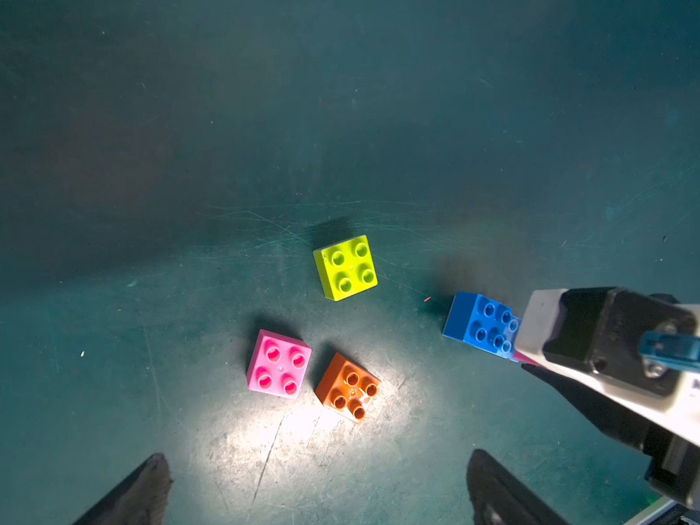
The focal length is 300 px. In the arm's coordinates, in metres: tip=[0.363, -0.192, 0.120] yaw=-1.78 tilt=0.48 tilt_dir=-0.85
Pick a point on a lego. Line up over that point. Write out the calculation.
Lego: at (280, 355)
Going straight down, the gripper lands at: (277, 353)
Gap right in the image ≈ 0.003 m
Gap up in the image ≈ -0.003 m
Image right, in the arm's axes = (cos(yaw), sin(yaw)) = (cos(-1.78), sin(-1.78)) = (-0.208, -0.978)
Image up, in the arm's axes = (-sin(yaw), cos(yaw)) = (0.978, -0.208)
Move = gap right * image right + gap up * image up = 0.003 * (-0.208, -0.978) + (-0.003) * (0.978, -0.208) = (-0.004, -0.002) m
Target = tip + move = (0.363, -0.192) + (-0.004, -0.002) = (0.359, -0.194) m
Distance to move = sqrt((-0.004)^2 + (-0.002)^2) = 0.004 m
Already lined up (within 0.02 m)? 0.004 < 0.02, so yes
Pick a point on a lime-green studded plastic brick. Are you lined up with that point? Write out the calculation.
Lime-green studded plastic brick: at (342, 260)
Going straight down, the gripper lands at: (277, 353)
Gap right in the image ≈ 0.041 m
Gap up in the image ≈ 0.050 m
Image right, in the arm's axes = (cos(yaw), sin(yaw)) = (cos(-1.78), sin(-1.78)) = (-0.208, -0.978)
Image up, in the arm's axes = (-sin(yaw), cos(yaw)) = (0.978, -0.208)
Move = gap right * image right + gap up * image up = 0.041 * (-0.208, -0.978) + 0.050 * (0.978, -0.208) = (0.040, -0.050) m
Target = tip + move = (0.363, -0.192) + (0.040, -0.050) = (0.403, -0.242) m
Distance to move = sqrt(0.040^2 + (-0.050)^2) = 0.064 m
Lined up (within 0.02 m)? 0.064 >= 0.02, so no
